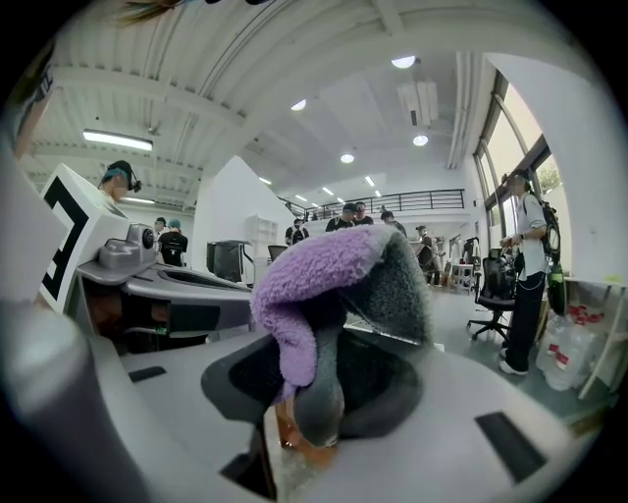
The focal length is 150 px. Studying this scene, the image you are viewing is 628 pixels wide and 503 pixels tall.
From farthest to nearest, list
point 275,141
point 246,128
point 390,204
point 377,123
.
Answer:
1. point 390,204
2. point 275,141
3. point 377,123
4. point 246,128

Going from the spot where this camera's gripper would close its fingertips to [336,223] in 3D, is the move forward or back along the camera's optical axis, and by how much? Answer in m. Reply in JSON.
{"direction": "forward", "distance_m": 1.961}

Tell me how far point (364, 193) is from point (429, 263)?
3949 millimetres

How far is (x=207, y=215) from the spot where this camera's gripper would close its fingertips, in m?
3.474

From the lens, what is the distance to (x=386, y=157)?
4.452 m

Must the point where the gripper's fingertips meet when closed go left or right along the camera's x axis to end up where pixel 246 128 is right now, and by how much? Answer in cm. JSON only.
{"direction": "left", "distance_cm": 83.6}

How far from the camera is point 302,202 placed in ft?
20.796

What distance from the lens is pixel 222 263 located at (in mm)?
2369

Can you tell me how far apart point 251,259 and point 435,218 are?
5661mm

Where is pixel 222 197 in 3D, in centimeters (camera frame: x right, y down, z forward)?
(-210.3, -131.2, 298.5)

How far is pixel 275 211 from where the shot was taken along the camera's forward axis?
4692 mm

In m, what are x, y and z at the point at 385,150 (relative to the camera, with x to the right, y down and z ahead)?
(2.487, -3.599, 4.213)

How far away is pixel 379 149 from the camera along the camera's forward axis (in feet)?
13.934

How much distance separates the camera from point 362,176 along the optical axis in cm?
531.3

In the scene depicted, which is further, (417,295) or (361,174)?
(361,174)

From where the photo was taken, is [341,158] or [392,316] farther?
[341,158]

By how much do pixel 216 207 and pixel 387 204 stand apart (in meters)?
5.595

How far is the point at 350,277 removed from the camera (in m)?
0.055

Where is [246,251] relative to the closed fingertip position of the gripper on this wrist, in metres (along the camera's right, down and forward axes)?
(-1.252, -0.104, 2.556)

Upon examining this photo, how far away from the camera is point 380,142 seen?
3.937 meters

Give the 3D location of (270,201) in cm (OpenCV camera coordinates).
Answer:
(-138.5, -170.2, 451.8)

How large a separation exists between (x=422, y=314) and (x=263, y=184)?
197.38 inches

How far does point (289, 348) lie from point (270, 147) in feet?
21.037

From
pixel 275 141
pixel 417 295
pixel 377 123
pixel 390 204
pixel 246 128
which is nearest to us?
pixel 417 295

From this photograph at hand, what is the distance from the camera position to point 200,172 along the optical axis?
2501 millimetres

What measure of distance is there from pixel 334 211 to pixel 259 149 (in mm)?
3904

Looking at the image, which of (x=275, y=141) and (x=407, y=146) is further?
(x=275, y=141)
